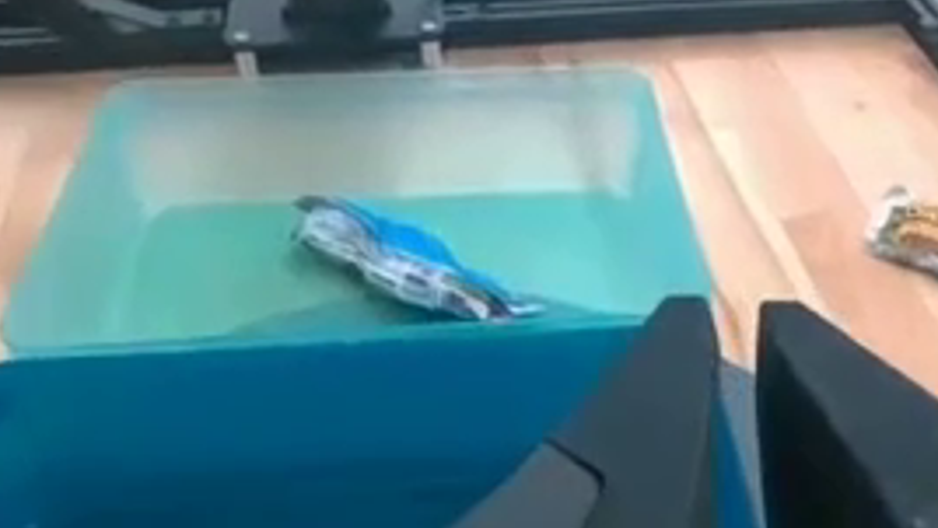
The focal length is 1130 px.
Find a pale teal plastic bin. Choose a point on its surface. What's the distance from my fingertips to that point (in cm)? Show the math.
Where the fingertips would meet: pixel (735, 368), depth: about 10.9 cm
Pale teal plastic bin: pixel (512, 162), depth: about 58.1 cm
Forward = object depth - fingertip depth = 58.1 - 10.9 = 47.2 cm
Right of the fingertips: about -6.8 cm
Down from the fingertips: about -2.6 cm
Straight-line distance = sqrt(forward^2 + right^2 + down^2) = sqrt(47.2^2 + (-6.8)^2 + (-2.6)^2) = 47.8 cm
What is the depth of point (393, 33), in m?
0.662
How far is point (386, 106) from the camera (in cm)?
56.4
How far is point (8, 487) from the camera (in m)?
0.389
